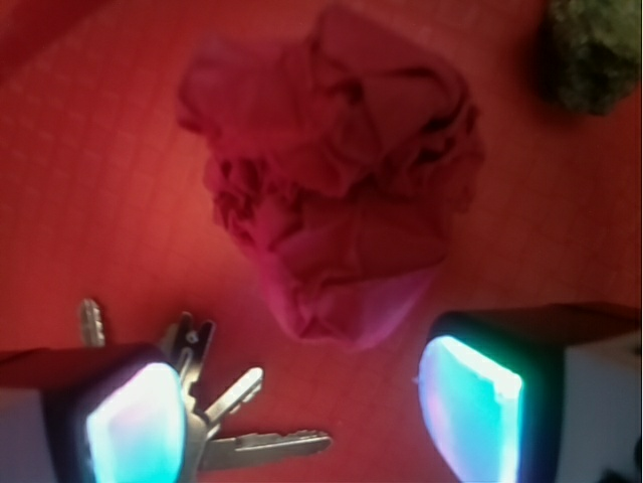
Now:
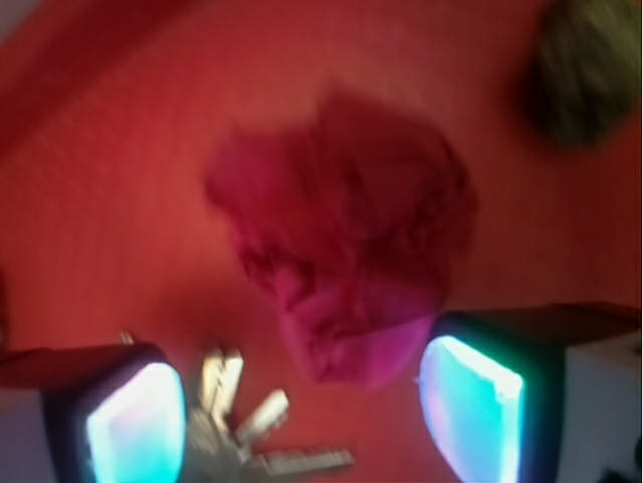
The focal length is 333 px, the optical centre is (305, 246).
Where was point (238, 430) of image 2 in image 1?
[210, 409]
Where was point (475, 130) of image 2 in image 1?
[478, 94]
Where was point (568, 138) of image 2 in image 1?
[575, 102]
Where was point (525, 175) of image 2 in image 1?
[527, 146]
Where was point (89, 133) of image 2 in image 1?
[66, 79]
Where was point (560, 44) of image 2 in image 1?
[570, 0]
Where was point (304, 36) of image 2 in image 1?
out of view
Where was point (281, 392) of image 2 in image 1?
[257, 368]
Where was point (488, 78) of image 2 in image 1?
[493, 42]
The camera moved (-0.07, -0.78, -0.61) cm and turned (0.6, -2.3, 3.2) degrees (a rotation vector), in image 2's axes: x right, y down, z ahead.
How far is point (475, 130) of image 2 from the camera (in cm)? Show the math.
In image 1: (478, 94)
Lens distortion: too large to triangulate
Depth ≈ 7.6 cm
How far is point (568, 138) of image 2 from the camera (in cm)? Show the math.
In image 1: (575, 102)
Lens distortion: too large to triangulate
Depth ≈ 6.1 cm
